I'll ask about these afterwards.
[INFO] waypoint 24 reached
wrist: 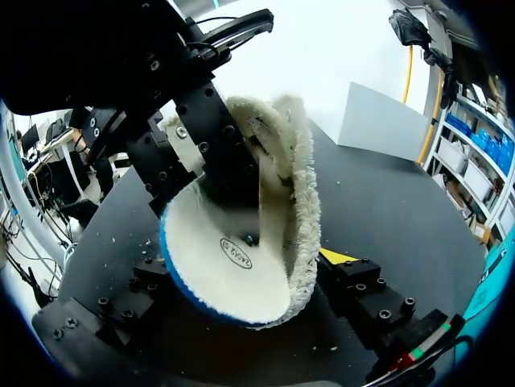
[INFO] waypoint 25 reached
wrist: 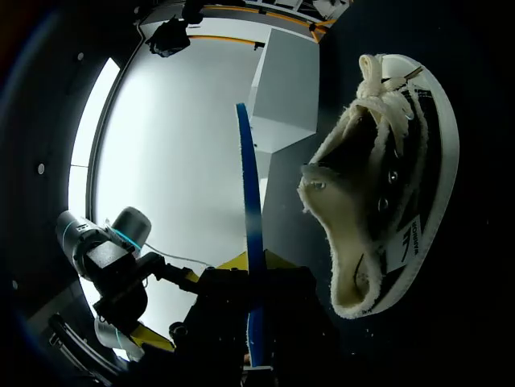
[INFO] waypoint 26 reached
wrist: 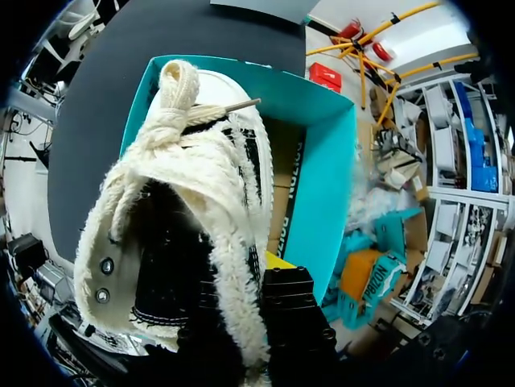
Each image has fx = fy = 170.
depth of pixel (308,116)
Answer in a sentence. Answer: The depth of pixel (308,116) is 27 cm.
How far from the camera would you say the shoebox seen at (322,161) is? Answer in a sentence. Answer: Measured from the camera, the shoebox seen at (322,161) is 27 cm away.
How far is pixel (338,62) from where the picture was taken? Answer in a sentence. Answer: Pixel (338,62) appears at a camera distance of 121 cm.
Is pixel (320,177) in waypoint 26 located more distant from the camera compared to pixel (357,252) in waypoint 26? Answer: No
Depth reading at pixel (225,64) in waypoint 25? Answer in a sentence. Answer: The z-distance from the camera to pixel (225,64) in waypoint 25 is 138 cm.
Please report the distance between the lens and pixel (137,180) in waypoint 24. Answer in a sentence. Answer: The scene depth at pixel (137,180) in waypoint 24 is 19 cm.
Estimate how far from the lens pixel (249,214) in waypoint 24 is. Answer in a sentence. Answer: Pixel (249,214) in waypoint 24 lies at roughly 8 cm from the camera.
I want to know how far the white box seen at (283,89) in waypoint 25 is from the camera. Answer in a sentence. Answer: Seen from the camera, the white box seen at (283,89) in waypoint 25 lies at a depth of 31 cm.
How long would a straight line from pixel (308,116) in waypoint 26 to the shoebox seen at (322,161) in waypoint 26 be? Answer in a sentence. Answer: The direct distance between pixel (308,116) in waypoint 26 and the shoebox seen at (322,161) in waypoint 26 works out to 9 cm.
